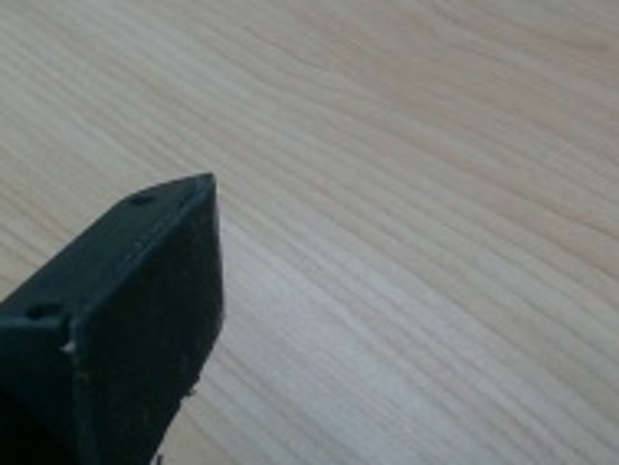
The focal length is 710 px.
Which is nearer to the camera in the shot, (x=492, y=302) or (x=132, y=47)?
(x=492, y=302)

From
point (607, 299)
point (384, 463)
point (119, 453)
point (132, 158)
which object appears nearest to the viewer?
point (119, 453)

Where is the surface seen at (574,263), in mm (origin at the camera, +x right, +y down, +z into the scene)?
(74, 9, 190)

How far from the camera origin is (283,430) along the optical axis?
0.16 metres

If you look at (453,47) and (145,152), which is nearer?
(145,152)

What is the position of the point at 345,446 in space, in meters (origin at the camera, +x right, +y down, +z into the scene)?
(0.008, 0.046, 0.157)

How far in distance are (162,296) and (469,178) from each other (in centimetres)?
14.8

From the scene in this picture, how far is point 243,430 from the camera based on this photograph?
161 millimetres

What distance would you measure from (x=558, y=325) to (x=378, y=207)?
0.204 ft

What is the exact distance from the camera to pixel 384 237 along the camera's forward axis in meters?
0.20

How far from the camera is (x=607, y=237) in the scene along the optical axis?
197mm

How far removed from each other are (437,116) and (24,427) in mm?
189

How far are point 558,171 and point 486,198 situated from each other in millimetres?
28

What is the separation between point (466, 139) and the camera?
0.23 metres

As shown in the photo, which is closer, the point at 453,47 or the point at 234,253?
the point at 234,253

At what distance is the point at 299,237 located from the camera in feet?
0.66

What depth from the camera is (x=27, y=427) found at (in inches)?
2.90

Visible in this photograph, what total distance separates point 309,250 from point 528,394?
0.07 meters

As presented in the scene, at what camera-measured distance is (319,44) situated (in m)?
0.27

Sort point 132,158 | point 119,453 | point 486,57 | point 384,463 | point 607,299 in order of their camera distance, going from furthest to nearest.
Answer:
point 486,57 → point 132,158 → point 607,299 → point 384,463 → point 119,453

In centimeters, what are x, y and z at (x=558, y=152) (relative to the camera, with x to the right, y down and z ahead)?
(8.2, -2.6, 22.4)

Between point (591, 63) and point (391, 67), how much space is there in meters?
0.08

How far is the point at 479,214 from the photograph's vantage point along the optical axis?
8.07 inches
